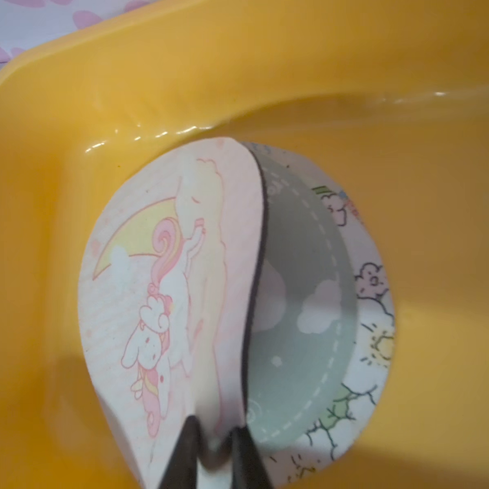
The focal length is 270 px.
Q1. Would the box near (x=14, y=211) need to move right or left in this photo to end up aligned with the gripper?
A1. Right.

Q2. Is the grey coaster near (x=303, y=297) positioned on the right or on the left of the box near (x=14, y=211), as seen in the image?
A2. Right.

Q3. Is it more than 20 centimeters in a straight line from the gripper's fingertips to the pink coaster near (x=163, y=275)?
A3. No.

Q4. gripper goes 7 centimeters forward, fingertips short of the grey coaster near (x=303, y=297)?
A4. No.

